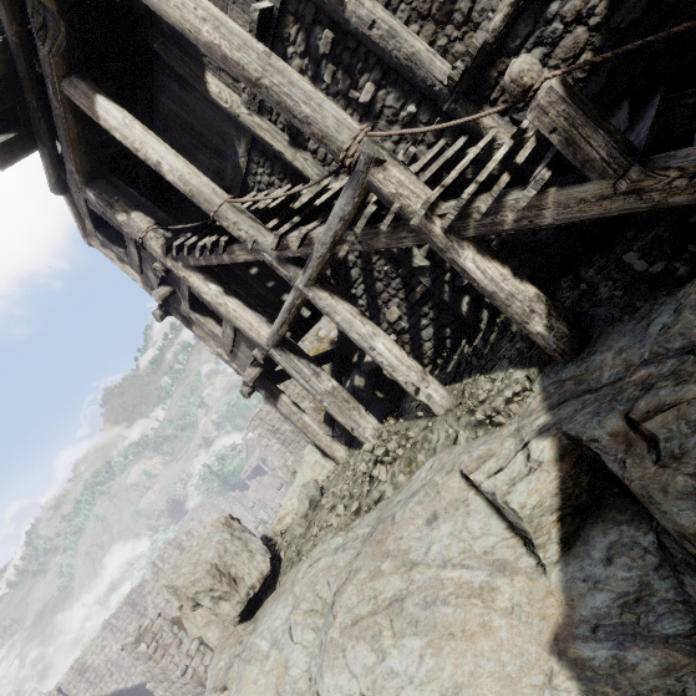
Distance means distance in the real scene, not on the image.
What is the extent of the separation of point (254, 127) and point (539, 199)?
19.1 feet

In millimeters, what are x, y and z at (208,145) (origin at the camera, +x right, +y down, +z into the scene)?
(-2948, -4302, 8523)

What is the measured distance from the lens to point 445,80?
521 cm

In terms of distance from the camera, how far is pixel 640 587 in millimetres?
3014

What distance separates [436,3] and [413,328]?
17.7ft

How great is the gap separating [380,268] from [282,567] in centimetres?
665

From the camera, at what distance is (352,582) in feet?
16.9

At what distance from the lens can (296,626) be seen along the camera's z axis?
605 cm

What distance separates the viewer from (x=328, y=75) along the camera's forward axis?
6.10m

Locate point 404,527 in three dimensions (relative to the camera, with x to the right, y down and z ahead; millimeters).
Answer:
(707, 2245, 4971)

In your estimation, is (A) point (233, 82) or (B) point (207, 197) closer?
(B) point (207, 197)

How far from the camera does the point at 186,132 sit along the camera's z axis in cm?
862

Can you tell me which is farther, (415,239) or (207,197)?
(207,197)

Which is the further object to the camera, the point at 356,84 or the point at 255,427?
the point at 255,427

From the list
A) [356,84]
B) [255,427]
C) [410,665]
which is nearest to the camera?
[410,665]

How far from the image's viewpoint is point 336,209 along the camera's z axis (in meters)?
4.83

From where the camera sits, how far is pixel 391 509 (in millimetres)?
5653

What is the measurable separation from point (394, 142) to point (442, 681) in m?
6.86

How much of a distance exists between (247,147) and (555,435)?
24.6 ft

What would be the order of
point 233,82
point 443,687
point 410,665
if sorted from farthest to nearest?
1. point 233,82
2. point 410,665
3. point 443,687

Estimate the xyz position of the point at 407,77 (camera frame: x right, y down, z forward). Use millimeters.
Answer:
(832, -3730, 5481)

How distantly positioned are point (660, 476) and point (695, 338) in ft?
3.72

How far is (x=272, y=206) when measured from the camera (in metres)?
7.15
